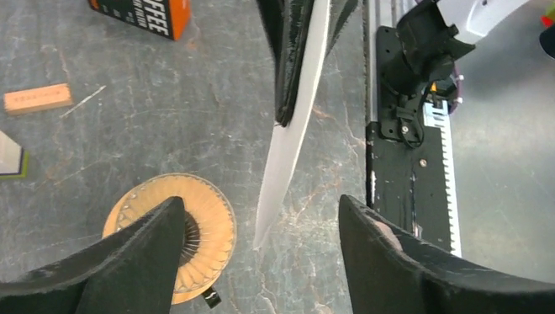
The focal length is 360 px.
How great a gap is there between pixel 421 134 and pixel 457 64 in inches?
6.50

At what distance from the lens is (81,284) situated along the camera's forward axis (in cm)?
6.5

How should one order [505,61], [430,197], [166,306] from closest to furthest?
1. [166,306]
2. [430,197]
3. [505,61]

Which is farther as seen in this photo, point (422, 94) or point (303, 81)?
point (422, 94)

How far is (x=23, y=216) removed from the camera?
1.331ft

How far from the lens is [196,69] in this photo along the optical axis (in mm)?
514

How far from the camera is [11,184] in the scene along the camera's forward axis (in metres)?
0.414

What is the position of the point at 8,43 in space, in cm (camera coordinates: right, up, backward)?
(-36.0, 15.2, -47.1)

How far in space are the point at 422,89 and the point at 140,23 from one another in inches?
16.95

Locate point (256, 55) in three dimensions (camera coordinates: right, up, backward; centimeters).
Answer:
(-3.1, 15.2, -54.3)

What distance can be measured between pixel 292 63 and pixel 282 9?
0.040 meters

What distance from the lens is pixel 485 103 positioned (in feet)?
1.957

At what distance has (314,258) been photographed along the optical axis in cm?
45.9

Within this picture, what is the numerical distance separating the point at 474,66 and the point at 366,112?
21.9 centimetres

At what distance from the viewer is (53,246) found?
0.402m

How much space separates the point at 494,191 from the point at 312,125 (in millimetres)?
286

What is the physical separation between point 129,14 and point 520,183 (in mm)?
621

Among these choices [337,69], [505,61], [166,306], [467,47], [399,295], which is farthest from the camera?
[505,61]

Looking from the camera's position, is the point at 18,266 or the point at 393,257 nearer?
the point at 393,257

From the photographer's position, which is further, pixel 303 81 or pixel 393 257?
pixel 303 81

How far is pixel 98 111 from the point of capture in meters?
0.465

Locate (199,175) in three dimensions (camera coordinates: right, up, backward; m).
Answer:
(-0.100, -0.024, -0.464)

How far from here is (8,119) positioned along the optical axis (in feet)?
1.439
